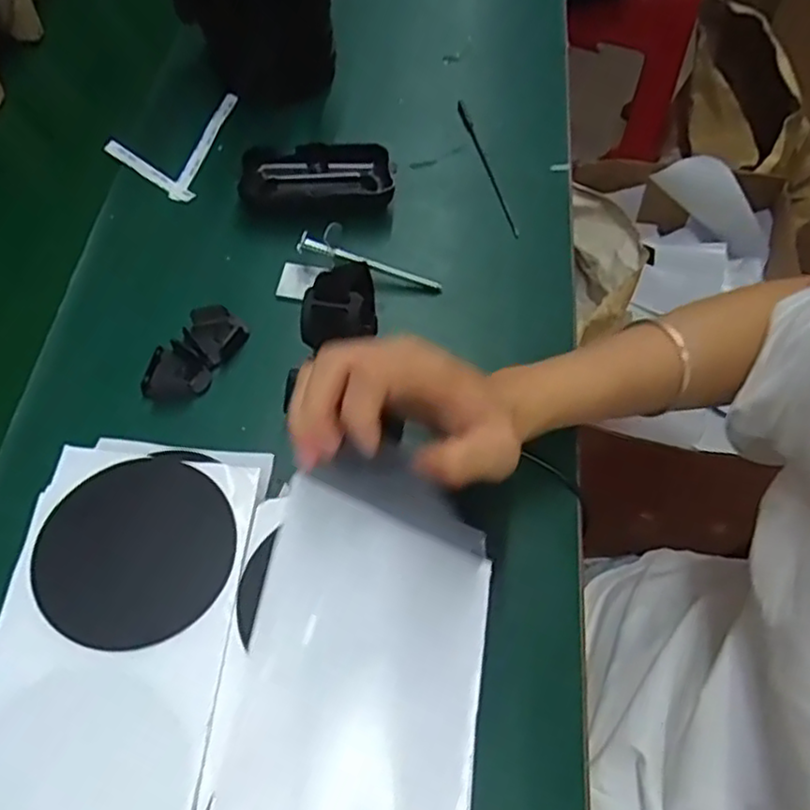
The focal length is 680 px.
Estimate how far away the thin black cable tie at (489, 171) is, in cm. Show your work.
Endpoints: (458, 101), (518, 235)
Actual size ≈ 11.5 cm
Size in pixels = √((518 − 458)² + (235 − 101)²) = 147 px
Depth = focal length × actual size / size in pixels = 680 × 11.5 / 147 = 53.2 cm
